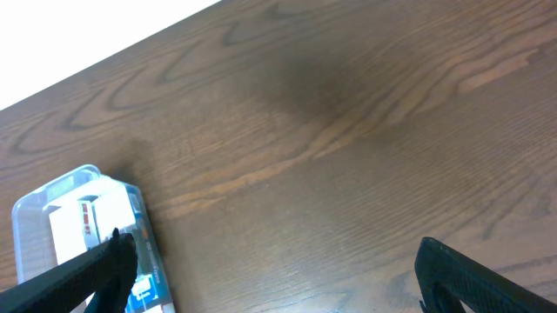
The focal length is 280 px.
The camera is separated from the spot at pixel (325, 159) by 40.4 cm.
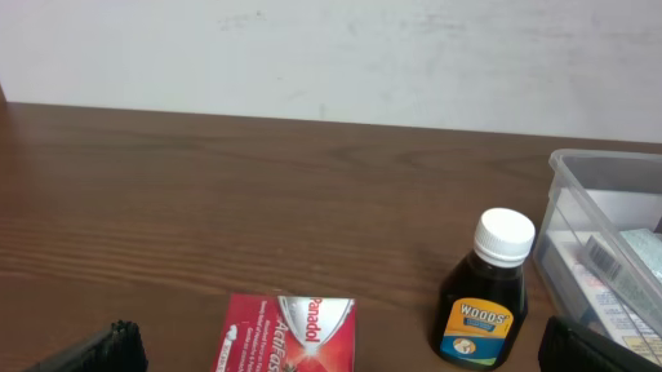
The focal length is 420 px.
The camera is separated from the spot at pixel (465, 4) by 52.9 cm.
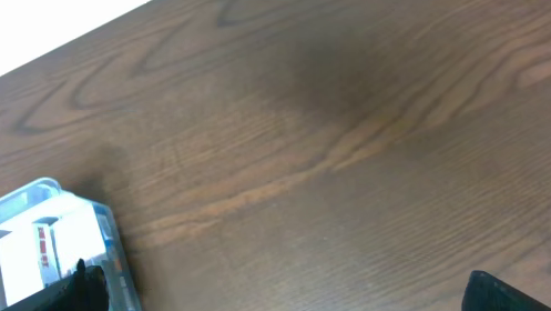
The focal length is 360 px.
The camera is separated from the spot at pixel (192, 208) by 43.2 cm.
